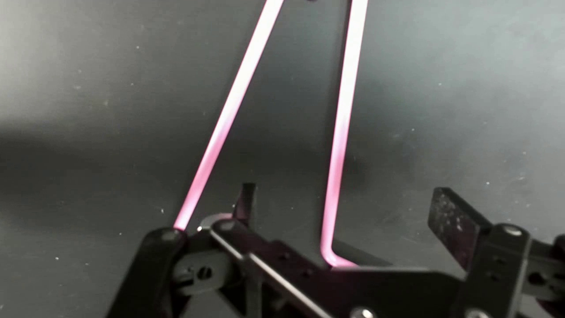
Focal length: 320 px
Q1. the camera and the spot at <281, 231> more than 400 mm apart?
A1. no

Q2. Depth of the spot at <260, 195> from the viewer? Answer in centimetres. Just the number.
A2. 19.9

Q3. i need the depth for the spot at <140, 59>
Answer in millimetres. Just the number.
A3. 175

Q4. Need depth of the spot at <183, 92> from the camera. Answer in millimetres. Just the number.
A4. 180

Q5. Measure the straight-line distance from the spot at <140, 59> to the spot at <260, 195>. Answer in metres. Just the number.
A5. 0.102

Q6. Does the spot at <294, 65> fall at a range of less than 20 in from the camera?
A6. yes

